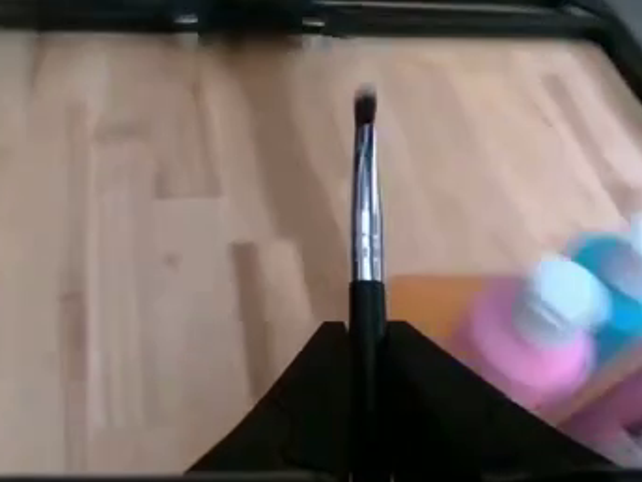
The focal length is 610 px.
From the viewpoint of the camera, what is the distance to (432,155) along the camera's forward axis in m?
0.49

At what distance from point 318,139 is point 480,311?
0.27 meters

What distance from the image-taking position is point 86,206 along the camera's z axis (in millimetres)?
399

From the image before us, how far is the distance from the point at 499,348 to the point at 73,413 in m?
0.22

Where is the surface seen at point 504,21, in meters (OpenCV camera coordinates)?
(0.183, -0.218, 0.601)

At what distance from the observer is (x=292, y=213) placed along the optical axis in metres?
0.42

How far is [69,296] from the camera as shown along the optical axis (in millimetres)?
358

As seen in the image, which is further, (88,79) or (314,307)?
(88,79)

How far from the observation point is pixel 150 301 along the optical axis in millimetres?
365

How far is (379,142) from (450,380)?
1.367 feet

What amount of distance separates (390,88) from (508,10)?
18.6 cm

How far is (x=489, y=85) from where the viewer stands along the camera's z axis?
0.56 meters

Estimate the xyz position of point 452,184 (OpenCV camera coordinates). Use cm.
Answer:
(10.2, -4.4, 47.1)

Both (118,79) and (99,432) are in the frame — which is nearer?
(99,432)

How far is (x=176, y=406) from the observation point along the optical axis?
32.9cm

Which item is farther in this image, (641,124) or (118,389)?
(641,124)

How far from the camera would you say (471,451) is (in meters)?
0.06
